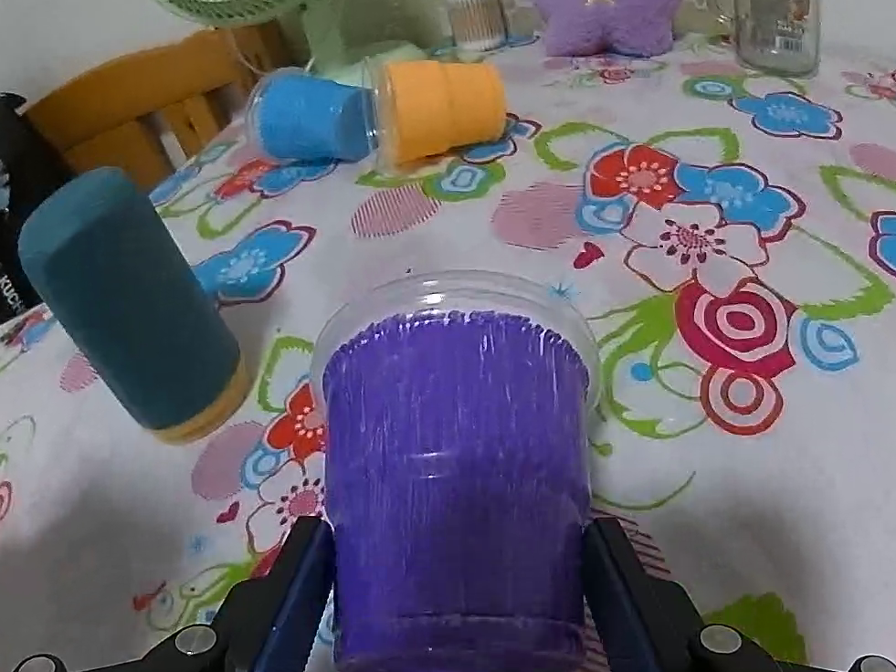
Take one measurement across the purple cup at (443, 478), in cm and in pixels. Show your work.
True span ≈ 5.7 cm
Endpoints: (323, 484), (589, 472)
Span in pixels = √((589 − 323)² + (484 − 472)²) = 266 px
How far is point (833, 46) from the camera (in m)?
0.406
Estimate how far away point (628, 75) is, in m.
0.389
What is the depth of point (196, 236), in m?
0.351
